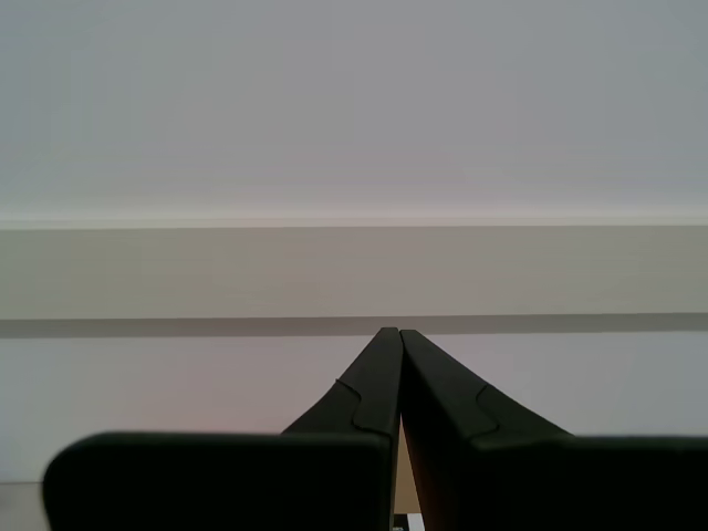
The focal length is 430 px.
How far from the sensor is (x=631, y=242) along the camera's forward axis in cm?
36.6

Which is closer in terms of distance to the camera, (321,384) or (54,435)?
(321,384)

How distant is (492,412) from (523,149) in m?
0.338

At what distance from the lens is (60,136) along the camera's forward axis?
35.5 cm

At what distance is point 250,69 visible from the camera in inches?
13.29

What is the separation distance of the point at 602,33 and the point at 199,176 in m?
0.342

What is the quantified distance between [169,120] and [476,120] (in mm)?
251

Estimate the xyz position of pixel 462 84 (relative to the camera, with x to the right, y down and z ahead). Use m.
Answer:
(0.081, -0.146, 0.341)

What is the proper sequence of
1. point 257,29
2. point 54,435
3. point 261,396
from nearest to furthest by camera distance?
point 257,29 < point 261,396 < point 54,435

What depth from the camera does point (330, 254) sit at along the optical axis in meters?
0.391

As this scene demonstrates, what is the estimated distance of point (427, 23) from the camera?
1.072 ft

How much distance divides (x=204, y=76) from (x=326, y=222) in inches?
5.96

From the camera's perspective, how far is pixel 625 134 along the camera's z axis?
35.3 cm

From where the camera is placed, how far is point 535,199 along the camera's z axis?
14.56 inches

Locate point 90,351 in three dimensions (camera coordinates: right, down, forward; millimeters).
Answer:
(-324, 100, 508)

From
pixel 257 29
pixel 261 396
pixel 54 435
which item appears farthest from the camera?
pixel 54 435

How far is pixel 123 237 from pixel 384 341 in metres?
0.378

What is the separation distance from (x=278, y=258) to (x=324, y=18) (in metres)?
0.202

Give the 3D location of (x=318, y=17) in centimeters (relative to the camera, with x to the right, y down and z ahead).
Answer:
(-3.3, -19.1, 32.5)

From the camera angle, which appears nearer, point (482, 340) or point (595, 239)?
point (595, 239)

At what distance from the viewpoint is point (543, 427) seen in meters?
0.060

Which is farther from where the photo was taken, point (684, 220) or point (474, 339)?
point (474, 339)

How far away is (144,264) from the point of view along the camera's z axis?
1.355ft
